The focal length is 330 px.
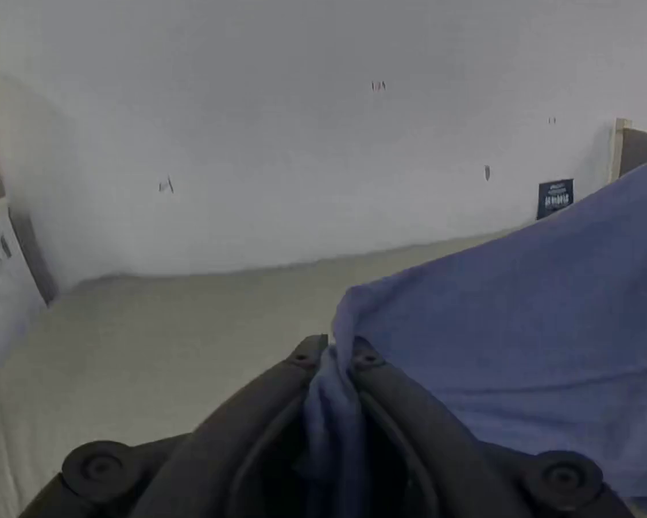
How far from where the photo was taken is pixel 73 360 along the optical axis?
0.60m

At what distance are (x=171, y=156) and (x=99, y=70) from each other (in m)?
0.36

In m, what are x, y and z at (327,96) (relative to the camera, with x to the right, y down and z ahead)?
(0.008, -0.426, 0.782)

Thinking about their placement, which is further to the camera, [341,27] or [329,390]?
[341,27]

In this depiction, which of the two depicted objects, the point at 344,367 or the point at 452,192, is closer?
the point at 344,367

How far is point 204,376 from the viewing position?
578 mm

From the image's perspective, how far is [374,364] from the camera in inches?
3.91

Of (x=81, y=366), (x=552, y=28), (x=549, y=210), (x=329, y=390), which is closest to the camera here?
(x=329, y=390)

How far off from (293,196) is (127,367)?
0.61 metres

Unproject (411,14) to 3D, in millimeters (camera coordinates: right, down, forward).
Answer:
(235, -647, 679)

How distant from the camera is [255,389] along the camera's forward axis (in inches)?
3.39

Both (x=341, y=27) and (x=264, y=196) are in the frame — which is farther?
(x=264, y=196)

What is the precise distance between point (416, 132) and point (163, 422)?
2.976 ft

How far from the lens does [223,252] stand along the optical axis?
3.205 feet

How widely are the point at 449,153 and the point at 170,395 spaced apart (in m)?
0.92

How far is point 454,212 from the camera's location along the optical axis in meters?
0.96

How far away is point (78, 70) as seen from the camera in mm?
682

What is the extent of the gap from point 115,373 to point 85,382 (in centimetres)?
7.4

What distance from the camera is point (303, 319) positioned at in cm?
71.3

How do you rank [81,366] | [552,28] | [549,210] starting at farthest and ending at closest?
[549,210], [552,28], [81,366]

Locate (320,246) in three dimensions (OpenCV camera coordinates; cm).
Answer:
(-1.0, -3.8, 98.1)

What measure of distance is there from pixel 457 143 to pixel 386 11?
16.94 inches

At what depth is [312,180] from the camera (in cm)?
88.7
